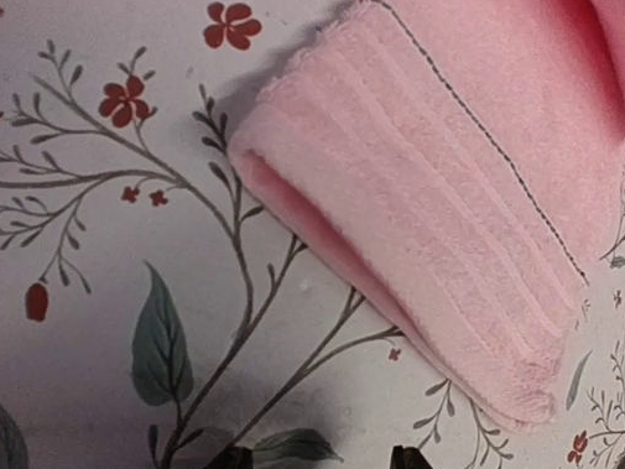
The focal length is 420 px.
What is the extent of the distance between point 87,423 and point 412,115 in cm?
12.0

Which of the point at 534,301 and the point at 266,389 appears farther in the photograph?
the point at 534,301

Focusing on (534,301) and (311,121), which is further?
(534,301)

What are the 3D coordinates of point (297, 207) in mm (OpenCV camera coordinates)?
(-3, -6, 98)

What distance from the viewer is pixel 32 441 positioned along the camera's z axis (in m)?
0.073

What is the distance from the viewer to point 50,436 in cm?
7.5

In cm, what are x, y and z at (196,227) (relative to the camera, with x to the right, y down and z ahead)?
(-2.7, -0.2, 9.5)

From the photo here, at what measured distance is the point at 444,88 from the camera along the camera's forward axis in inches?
5.05

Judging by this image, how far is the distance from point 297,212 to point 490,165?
76 mm

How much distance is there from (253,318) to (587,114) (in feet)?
0.595

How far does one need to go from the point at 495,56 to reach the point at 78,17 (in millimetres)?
141

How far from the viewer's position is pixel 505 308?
4.99 inches

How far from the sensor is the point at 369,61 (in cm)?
11.6

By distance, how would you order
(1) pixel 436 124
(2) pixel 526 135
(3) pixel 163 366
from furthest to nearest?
(2) pixel 526 135 > (1) pixel 436 124 > (3) pixel 163 366

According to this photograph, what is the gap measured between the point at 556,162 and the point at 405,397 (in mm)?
114

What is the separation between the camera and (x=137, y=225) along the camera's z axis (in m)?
0.089

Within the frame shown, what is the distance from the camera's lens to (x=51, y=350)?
7.8cm

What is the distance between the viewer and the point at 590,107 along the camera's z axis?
6.78 inches

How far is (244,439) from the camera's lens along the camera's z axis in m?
0.095

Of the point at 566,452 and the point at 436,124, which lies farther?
the point at 566,452

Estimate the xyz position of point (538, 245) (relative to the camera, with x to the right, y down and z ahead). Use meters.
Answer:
(0.084, 0.004, 0.142)

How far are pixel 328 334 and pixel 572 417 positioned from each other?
139mm

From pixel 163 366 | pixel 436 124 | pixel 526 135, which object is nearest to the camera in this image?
pixel 163 366
